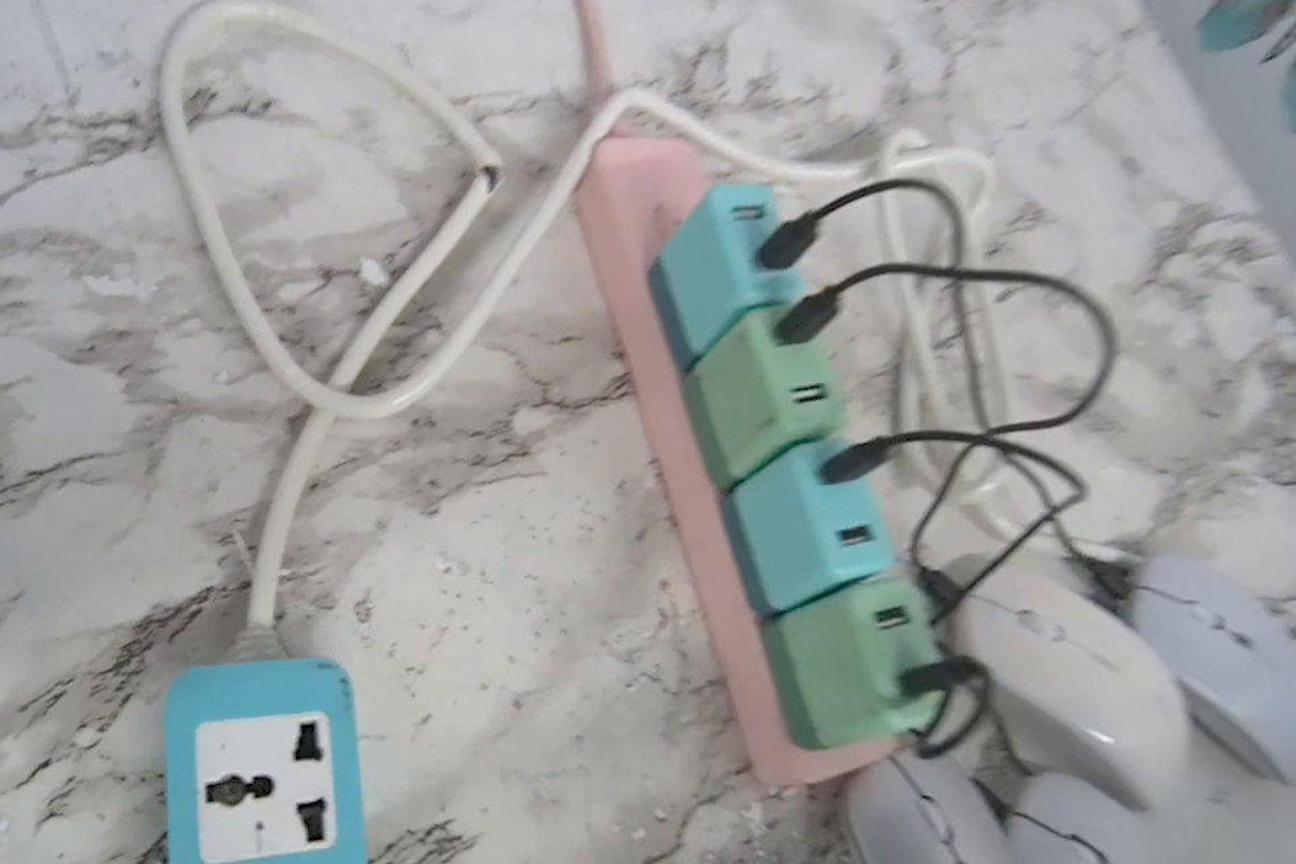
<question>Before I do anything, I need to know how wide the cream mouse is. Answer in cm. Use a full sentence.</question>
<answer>Width-wise, the cream mouse comes in at 6.3 centimetres.</answer>
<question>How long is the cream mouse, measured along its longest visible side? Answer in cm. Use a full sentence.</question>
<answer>A ruler laid along the cream mouse would read about 10.3 centimetres.</answer>
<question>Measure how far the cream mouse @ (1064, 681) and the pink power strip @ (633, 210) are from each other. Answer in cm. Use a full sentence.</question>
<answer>Between the cream mouse and the pink power strip, the distance is 23.0 centimetres.</answer>
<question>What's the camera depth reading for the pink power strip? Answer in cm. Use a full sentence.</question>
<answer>In camera coordinates, the pink power strip has a depth of 33.1 centimetres.</answer>
